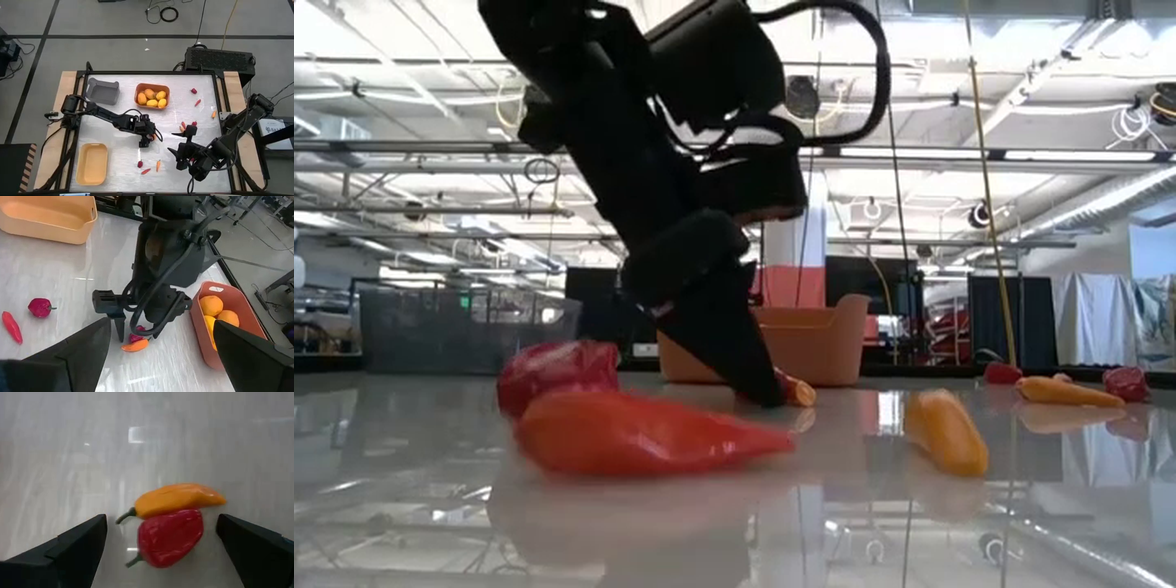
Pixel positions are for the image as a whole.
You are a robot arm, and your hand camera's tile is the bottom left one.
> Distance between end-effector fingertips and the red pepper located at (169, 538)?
about 2.2 centimetres
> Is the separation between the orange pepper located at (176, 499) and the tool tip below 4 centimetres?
yes
